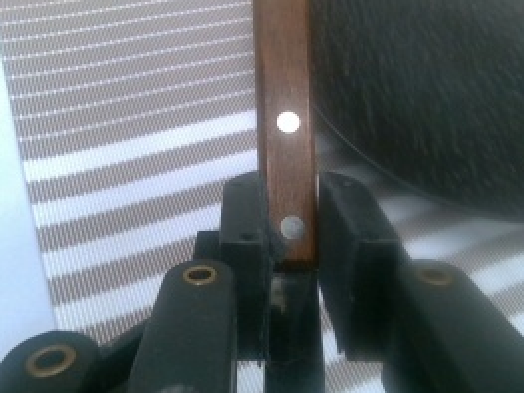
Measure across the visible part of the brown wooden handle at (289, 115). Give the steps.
True span ≈ 1.2 cm
Endpoints: (257, 117), (309, 115)
Apparent span = √((309 − 257)² + (117 − 115)²) = 52 px
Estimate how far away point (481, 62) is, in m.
0.246
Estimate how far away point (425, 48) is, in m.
0.245
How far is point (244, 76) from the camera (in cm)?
22.8
